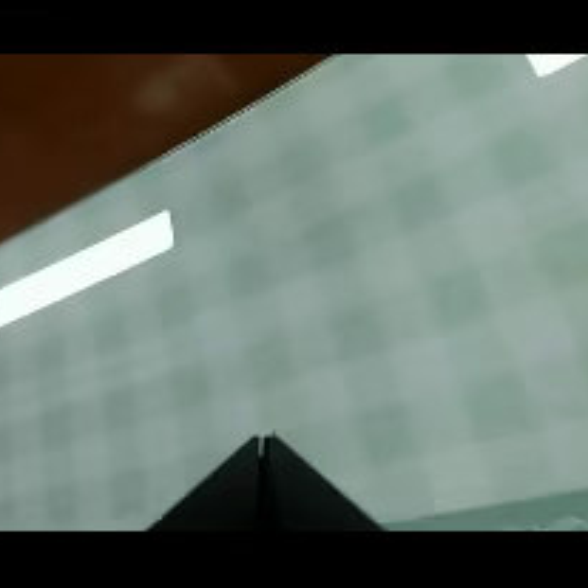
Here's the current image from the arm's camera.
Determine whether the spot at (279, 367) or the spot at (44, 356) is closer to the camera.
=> the spot at (279, 367)
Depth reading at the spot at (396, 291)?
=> roughly 49.3 cm
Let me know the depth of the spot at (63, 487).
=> roughly 57.8 cm
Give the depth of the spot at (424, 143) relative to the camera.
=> roughly 51.3 cm
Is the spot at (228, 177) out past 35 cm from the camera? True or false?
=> true
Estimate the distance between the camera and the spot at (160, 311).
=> roughly 58.4 cm
